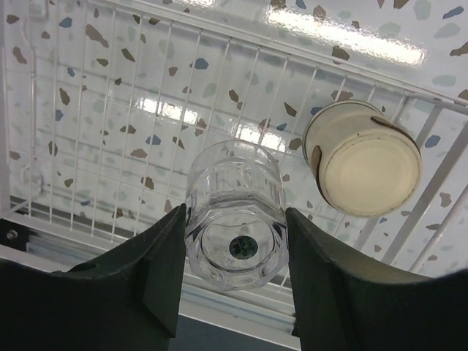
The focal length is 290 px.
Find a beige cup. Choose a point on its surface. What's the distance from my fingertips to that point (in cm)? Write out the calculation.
Where the fingertips would meet: at (237, 214), depth ~ 14.9 cm
Beige cup: at (364, 161), depth ~ 18.3 cm
Ahead = object depth - fingertip depth = 18.3 - 14.9 = 3.4 cm
Right of the fingertips ~ 8.1 cm
Down from the fingertips ~ -3.0 cm
Distance = sqrt(ahead**2 + right**2 + down**2) = sqrt(3.4**2 + 8.1**2 + (-3.0)**2) = 9.3 cm
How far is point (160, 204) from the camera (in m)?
0.37
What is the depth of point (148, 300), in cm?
8.6
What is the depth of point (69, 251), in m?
0.42
